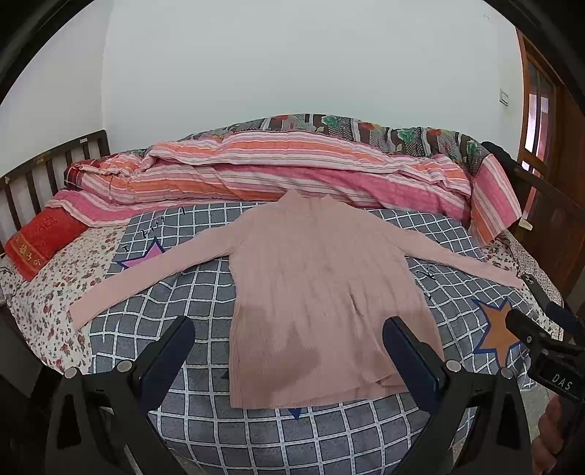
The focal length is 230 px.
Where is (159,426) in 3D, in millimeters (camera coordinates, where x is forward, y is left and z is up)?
(195, 172, -230)

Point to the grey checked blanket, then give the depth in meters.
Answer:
(190, 303), 0.336 meters

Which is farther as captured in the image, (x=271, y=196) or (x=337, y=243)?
(x=271, y=196)

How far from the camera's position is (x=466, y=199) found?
58.8cm

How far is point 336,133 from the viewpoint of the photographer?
64.5cm

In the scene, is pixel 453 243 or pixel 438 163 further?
pixel 438 163

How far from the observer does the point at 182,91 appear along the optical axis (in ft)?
2.309

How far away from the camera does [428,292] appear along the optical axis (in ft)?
1.186

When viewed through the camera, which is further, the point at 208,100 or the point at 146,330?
the point at 208,100

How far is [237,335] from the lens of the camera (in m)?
0.287

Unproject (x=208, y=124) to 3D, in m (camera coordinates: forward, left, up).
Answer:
(0.776, 0.331, 0.534)

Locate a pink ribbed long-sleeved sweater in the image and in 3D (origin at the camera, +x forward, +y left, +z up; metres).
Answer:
(314, 292), at (0.349, -0.041, -0.061)

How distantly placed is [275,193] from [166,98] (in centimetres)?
75.0

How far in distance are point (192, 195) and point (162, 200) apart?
0.116 m

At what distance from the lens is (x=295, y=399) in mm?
248

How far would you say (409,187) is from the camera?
58.1 centimetres

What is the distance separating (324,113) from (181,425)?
931 millimetres

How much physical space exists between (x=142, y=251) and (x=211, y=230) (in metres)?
0.179

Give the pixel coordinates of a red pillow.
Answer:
(44, 238)

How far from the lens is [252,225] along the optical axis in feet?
1.711
